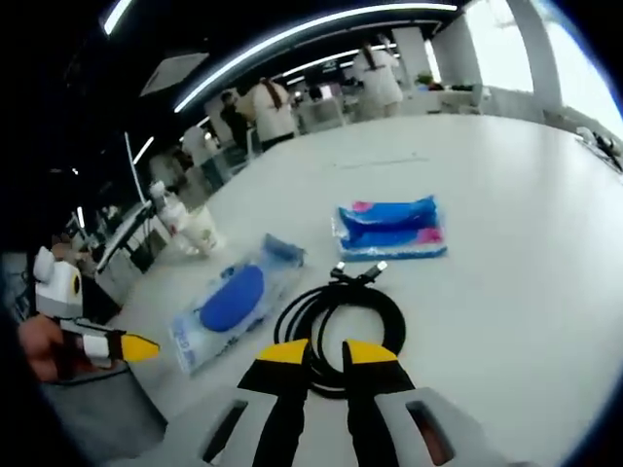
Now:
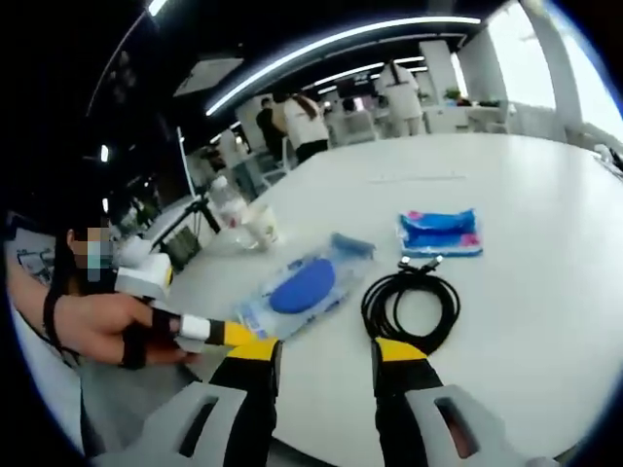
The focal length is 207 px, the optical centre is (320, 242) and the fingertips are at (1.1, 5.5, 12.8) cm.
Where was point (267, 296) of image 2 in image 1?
[197, 311]
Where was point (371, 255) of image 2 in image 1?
[301, 261]
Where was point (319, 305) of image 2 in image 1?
[244, 322]
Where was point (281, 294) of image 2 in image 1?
[209, 309]
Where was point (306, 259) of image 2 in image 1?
[237, 266]
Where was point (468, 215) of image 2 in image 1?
[427, 203]
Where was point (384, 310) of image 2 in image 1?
[311, 332]
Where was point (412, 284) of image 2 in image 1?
[346, 299]
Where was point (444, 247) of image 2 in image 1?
[394, 247]
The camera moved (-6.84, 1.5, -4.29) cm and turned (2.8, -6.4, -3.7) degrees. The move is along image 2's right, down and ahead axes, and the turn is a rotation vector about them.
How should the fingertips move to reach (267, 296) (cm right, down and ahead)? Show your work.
Same point in image 1: (197, 311)
Lens distortion: too large to triangulate
Estimated depth ≈ 30.1 cm
Right of the camera ≈ -8.2 cm
Down from the camera ≈ 8.2 cm
From the fingertips = (right, down, depth) - fingertips = (-8.2, 8.2, 30.1) - (1.1, 5.5, 12.8) = (-9.3, 2.7, 17.3) cm
Would closing now pinch that exact spot? no
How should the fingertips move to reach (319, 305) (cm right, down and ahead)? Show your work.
Same point in image 1: (244, 322)
Lens distortion: too large to triangulate
Estimated depth ≈ 25.4 cm
Right of the camera ≈ -0.1 cm
Down from the camera ≈ 8.0 cm
From the fingertips = (right, down, depth) - fingertips = (-0.1, 8.0, 25.4) - (1.1, 5.5, 12.8) = (-1.2, 2.5, 12.6) cm
Would closing now pinch that exact spot? no
